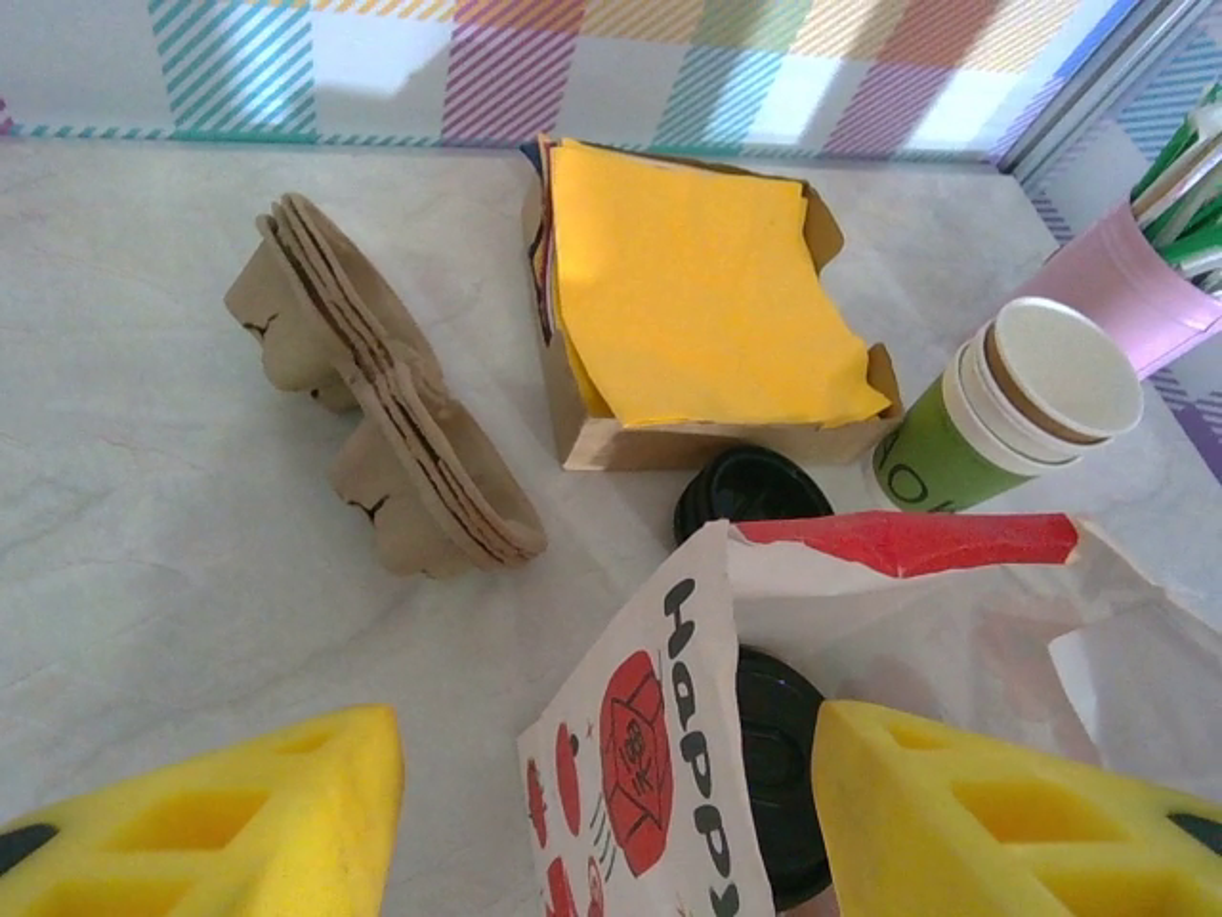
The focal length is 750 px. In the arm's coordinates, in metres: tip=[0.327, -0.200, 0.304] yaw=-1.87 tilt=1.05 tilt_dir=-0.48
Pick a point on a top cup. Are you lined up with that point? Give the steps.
Top cup: pixel (1072, 373)
Spot straight below the gripper: (405, 877)
Gap right in the image ≈ 0.294 m
Gap up in the image ≈ 0.224 m
Image right, in the arm's axes = (cos(yaw), sin(yaw)) = (cos(-1.87), sin(-1.87)) = (-0.295, -0.956)
Image up, in the arm's axes = (-sin(yaw), cos(yaw)) = (0.956, -0.295)
Move = gap right × image right + gap up × image up = 0.294 × (-0.295, -0.956) + 0.224 × (0.956, -0.295) = (0.127, -0.347) m
New position = tip + move = (0.327, -0.200) + (0.127, -0.347) = (0.454, -0.547) m
Length of the move = √(0.127² + (-0.347)²) = 0.370 m
Lined up (within 0.02 m)? 0.370 ≥ 0.02, so no
